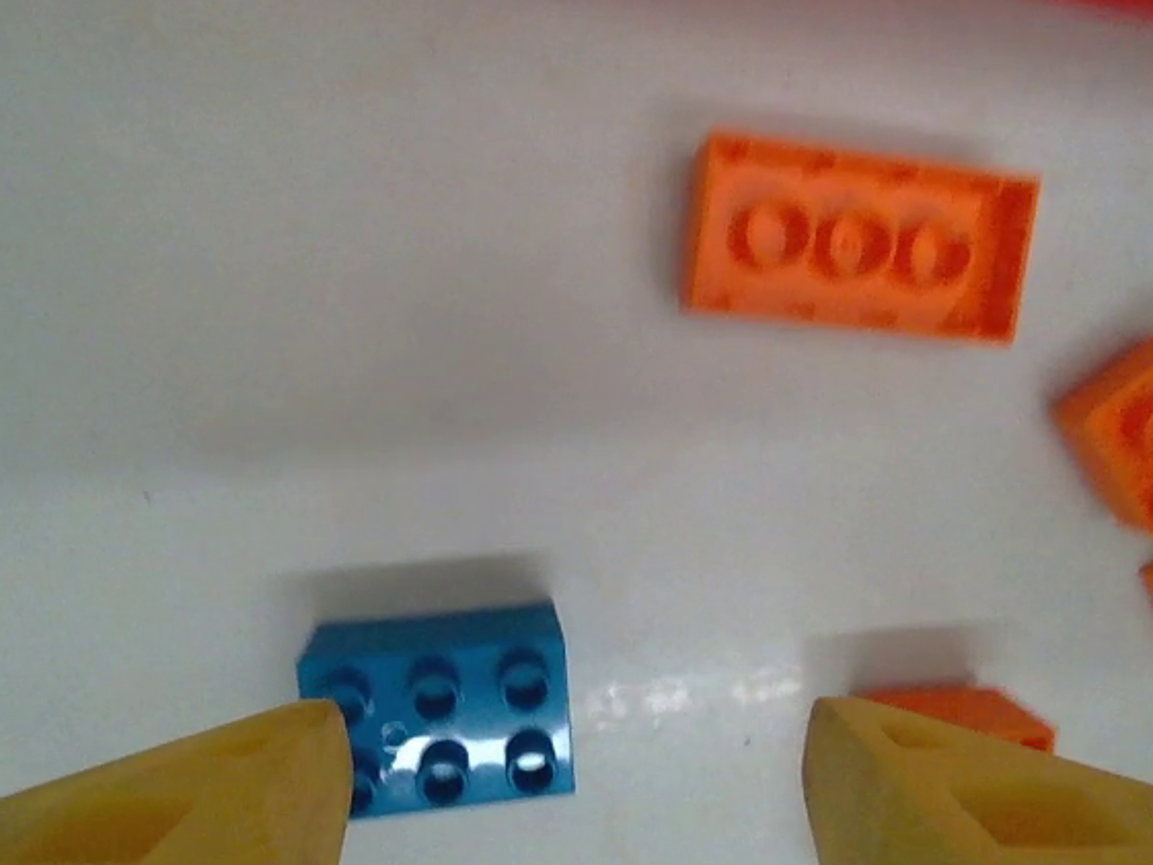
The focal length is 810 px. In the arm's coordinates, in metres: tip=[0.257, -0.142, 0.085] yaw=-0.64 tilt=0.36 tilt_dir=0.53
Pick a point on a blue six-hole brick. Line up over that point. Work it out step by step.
Blue six-hole brick: pixel (442, 703)
Spot straight below the gripper: (524, 574)
Offset right in the picture ≈ -0.017 m
Offset up in the picture ≈ -0.019 m
Picture right, in the arm's axes = (cos(yaw), sin(yaw)) = (cos(-0.64), sin(-0.64)) = (0.802, -0.597)
Picture up, in the arm's axes = (-sin(yaw), cos(yaw)) = (0.597, 0.802)
Move = offset right × picture right + offset up × picture up = -0.017 × (0.802, -0.597) + (-0.019) × (0.597, 0.802) = (-0.025, -0.005) m
Goal = tip + move = (0.257, -0.142) + (-0.025, -0.005) = (0.232, -0.147) m
Length of the move = √((-0.025)² + (-0.005)²) = 0.025 m
Lined up before the move (within 0.02 m)? 0.025 ≥ 0.02, so no
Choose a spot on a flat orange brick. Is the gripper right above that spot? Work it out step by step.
Flat orange brick: pixel (860, 237)
Spot straight below the gripper: (524, 574)
Offset right in the picture ≈ 0.064 m
Offset up in the picture ≈ 0.064 m
Picture right, in the arm's axes = (cos(yaw), sin(yaw)) = (cos(-0.64), sin(-0.64)) = (0.802, -0.597)
Picture up, in the arm's axes = (-sin(yaw), cos(yaw)) = (0.597, 0.802)
Move = offset right × picture right + offset up × picture up = 0.064 × (0.802, -0.597) + 0.064 × (0.597, 0.802) = (0.090, 0.013) m
Goal = tip + move = (0.257, -0.142) + (0.090, 0.013) = (0.347, -0.129) m
Length of the move = √(0.090² + 0.013²) = 0.091 m
Lined up (within 0.02 m)? 0.091 ≥ 0.02, so no
